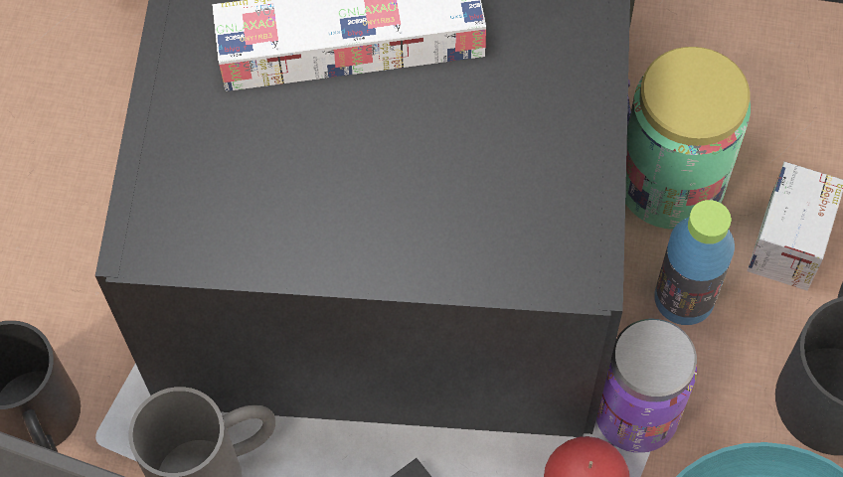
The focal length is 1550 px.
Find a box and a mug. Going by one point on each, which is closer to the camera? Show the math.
Box: at (340, 37), depth ≈ 106.3 cm
Mug: at (23, 376), depth ≈ 124.1 cm
Comparison: 106.3 < 124.1
Answer: box
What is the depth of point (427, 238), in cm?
103.5
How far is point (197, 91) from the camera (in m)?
1.09
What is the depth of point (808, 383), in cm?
113.7
